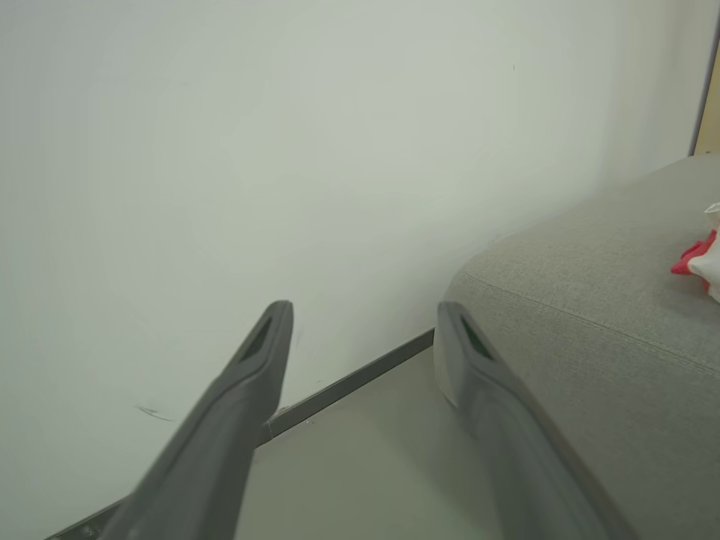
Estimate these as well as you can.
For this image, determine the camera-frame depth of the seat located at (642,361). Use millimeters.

358

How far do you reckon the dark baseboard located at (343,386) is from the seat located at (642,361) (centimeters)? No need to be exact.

61

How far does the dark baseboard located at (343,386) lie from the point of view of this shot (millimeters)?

836

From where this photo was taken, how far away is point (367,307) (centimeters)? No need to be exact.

82

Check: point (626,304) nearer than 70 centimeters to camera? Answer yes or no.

yes

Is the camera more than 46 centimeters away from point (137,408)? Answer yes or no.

yes

